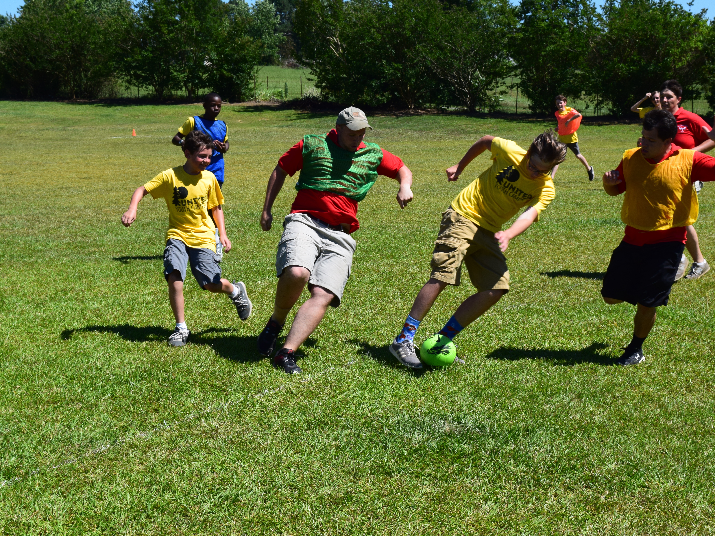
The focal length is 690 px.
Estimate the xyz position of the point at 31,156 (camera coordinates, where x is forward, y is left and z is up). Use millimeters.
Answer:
(24443, 11611, 3963)

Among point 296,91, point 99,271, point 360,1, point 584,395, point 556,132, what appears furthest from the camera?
point 296,91

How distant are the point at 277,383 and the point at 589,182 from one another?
14.1 meters

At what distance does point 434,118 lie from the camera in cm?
4098

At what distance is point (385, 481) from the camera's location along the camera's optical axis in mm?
3590

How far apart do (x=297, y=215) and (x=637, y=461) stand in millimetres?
2851

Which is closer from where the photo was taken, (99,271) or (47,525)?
(47,525)

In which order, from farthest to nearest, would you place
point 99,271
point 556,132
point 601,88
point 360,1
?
point 360,1 > point 601,88 > point 556,132 > point 99,271

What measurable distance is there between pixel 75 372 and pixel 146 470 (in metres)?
1.64

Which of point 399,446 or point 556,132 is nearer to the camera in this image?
point 399,446

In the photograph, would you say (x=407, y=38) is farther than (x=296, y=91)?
No

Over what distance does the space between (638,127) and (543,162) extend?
3214 cm

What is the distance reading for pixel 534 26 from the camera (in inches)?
1570

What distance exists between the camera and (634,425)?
4291mm

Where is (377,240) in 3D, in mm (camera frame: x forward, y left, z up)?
(10373, -303, 405)

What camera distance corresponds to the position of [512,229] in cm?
477

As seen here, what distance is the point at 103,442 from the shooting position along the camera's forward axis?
3.90 metres

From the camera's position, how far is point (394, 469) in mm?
3691

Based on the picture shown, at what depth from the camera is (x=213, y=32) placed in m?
50.5

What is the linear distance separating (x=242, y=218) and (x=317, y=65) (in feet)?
123

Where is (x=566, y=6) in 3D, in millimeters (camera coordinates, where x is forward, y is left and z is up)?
(39678, -11938, 14956)

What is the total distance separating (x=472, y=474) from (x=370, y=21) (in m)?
44.7

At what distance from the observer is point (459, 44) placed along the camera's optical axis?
43002mm
